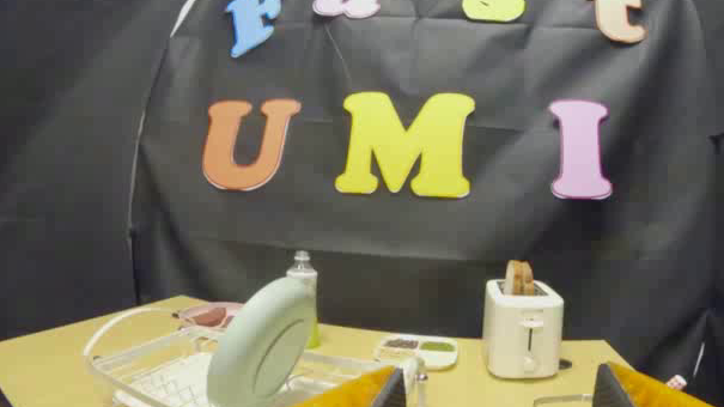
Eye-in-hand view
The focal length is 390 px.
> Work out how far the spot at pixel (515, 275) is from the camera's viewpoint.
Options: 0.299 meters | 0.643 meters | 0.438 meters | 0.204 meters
0.643 meters
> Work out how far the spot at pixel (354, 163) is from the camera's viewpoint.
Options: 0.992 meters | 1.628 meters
0.992 meters
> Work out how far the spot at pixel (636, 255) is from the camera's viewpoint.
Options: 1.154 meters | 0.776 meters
0.776 meters
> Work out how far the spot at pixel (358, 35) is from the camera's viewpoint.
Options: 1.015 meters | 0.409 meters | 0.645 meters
1.015 meters
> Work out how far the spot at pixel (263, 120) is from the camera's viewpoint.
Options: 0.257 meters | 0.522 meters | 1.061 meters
1.061 meters
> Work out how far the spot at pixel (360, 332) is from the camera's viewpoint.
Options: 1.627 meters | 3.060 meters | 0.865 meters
0.865 meters
